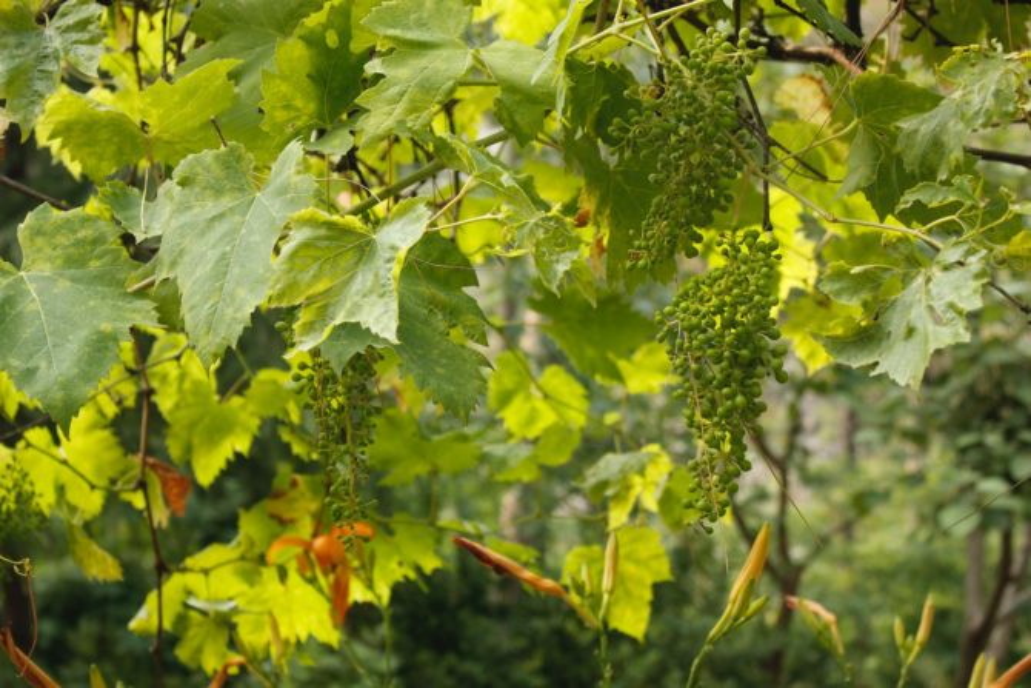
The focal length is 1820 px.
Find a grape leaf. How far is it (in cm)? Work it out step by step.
Pixel: (225, 237)
Endpoints: (197, 351), (248, 154)
Apparent span = sqrt((248 - 197)^2 + (351 - 154)^2) = 203 px
Real span: about 12.0 cm
Distance from the camera = focal length * real span / apparent span = 1820 * 12.0 / 203 = 107.6 cm
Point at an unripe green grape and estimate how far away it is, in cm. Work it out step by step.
Pixel: (725, 359)
Endpoints: (704, 525), (737, 233)
Apparent span = sqrt((737 - 704)^2 + (525 - 233)^2) = 294 px
Real span: about 17.6 cm
Distance from the camera = focal length * real span / apparent span = 1820 * 17.6 / 294 = 109.0 cm
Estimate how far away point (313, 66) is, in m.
1.195
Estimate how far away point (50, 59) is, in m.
1.258
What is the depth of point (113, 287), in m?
1.153
